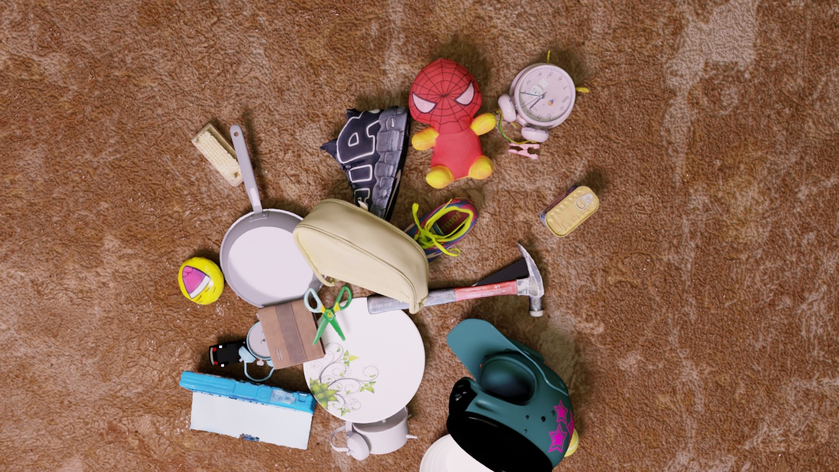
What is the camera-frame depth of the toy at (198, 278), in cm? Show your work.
Opposite edges: (201, 257), (201, 304)
True size across the line of sight ≈ 8.9 cm
Size in the image = 304 − 257 = 47 px
Focal length ≈ 600 px
Distance = focal length × true size / size in the image = 600 × 8.9 / 47 = 113.6 cm
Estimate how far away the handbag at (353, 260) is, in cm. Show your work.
Opposite edges: (293, 229), (428, 274)
True size across the line of sight ≈ 24.4 cm
Size in the image = √((428 − 293)² + (274 − 229)²) = 142 px
Distance = focal length × true size / size in the image = 600 × 24.4 / 142 = 103.1 cm
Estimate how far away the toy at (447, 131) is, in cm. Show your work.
Opposite edges: (443, 58), (443, 188)
True size across the line of sight ≈ 22.5 cm
Size in the image = 188 − 58 = 130 px
Distance = focal length × true size / size in the image = 600 × 22.5 / 130 = 103.8 cm
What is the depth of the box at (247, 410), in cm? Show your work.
Opposite edges: (179, 384), (314, 411)
True size across the line of sight ≈ 26.5 cm
Size in the image = √((314 − 179)² + (411 − 384)²) = 138 px
Distance = focal length × true size / size in the image = 600 × 26.5 / 138 = 115.2 cm
